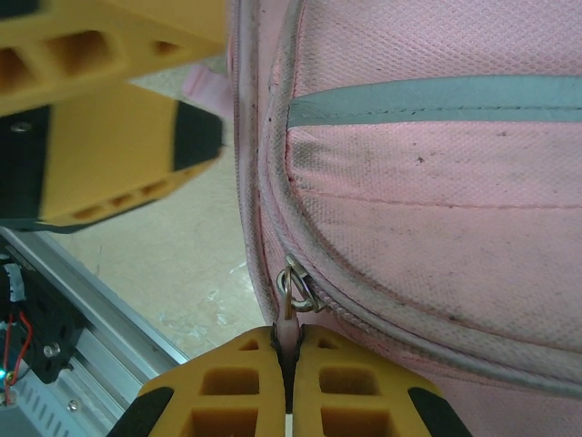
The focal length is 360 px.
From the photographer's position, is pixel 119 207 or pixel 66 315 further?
pixel 66 315

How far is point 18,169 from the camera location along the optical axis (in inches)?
4.43

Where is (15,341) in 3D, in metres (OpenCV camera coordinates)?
(-0.250, 0.114, 0.324)

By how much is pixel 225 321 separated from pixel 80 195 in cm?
15.9

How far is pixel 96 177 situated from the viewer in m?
0.116

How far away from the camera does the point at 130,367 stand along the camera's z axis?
28.4cm

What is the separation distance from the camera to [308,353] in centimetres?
7.5

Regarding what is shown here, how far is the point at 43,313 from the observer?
31.3cm

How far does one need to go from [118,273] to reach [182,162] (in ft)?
0.685

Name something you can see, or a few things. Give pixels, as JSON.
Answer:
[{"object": "bag", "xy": [436, 200]}, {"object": "zipper", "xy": [293, 293]}]

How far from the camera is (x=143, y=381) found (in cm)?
27.9

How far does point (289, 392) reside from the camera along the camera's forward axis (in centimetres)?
6.8

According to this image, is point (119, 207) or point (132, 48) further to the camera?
point (119, 207)

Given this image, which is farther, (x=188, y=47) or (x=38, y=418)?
(x=38, y=418)

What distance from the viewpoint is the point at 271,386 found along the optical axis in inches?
2.51

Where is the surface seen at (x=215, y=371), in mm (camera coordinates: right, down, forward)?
(-15, 31, 70)

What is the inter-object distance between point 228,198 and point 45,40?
0.200 meters

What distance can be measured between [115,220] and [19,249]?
128 millimetres
